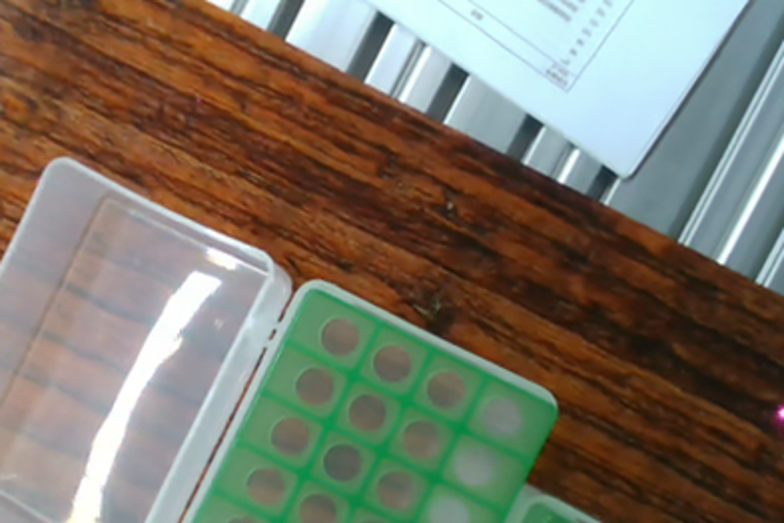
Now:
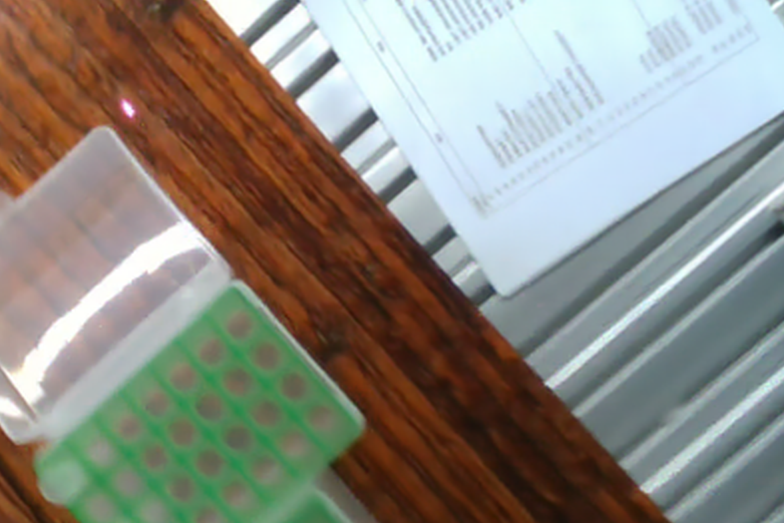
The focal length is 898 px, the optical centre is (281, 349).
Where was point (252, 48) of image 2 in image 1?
[207, 0]
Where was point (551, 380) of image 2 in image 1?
[721, 252]
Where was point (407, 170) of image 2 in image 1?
[453, 69]
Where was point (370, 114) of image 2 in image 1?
[381, 20]
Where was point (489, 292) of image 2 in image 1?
[608, 177]
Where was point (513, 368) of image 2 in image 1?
[671, 257]
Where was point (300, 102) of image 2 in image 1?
[291, 38]
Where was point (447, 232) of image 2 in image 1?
[530, 125]
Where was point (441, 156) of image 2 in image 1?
[488, 36]
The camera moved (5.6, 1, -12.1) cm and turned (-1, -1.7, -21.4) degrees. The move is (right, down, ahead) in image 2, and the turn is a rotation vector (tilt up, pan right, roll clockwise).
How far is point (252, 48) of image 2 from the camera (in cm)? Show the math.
In image 1: (207, 0)
Lens distortion: small
Without the rotation = (207, 0) rotated by (1, 1.7, 21.4) degrees = (369, -16)
Disparity in x = 369 - 252 = 117 px
Pixels from centre = 369 - 281 = 88 px
Depth = (focal length × move right - pixels from centre × move ahead) / disparity = (898 × 5.6 - 88 × (-12.1)) / 117 = (5028.8 - (-1064.8)) / 117 = 6093.6 / 117 = 52.1 cm
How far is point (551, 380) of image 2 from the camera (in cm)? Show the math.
In image 1: (721, 252)
Lens distortion: small
Without the rotation = (721, 252) rotated by (1, 1.7, 21.4) degrees = (762, 410)
Disparity in x = 762 - 551 = 211 px
Pixels from centre = 762 - 281 = 481 px
Depth = (focal length × move right - pixels from centre × move ahead) / disparity = (898 × 5.6 - 481 × (-12.1)) / 211 = (5028.8 - (-5820.1)) / 211 = 10848.9 / 211 = 51.4 cm
